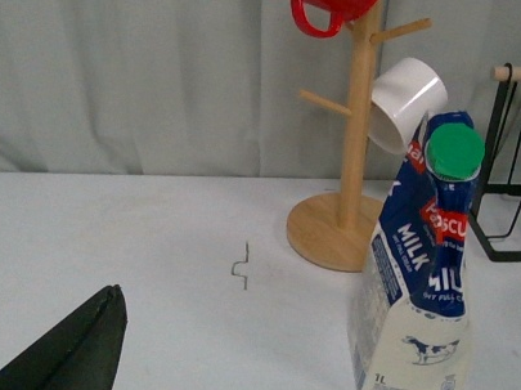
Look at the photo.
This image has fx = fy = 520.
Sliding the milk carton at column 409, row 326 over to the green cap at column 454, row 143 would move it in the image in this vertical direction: up.
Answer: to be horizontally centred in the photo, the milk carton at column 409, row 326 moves left.
